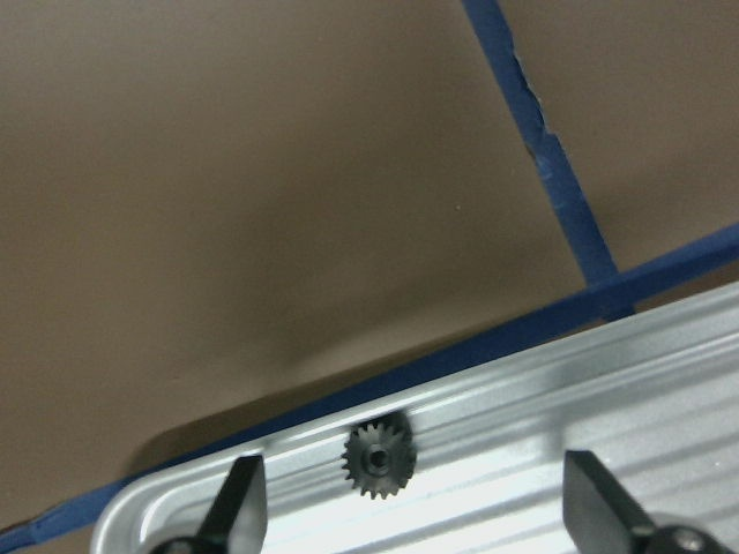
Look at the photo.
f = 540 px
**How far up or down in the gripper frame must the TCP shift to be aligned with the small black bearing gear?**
7 mm up in the wrist view.

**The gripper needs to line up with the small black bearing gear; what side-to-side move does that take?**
It comes to 9 mm left.

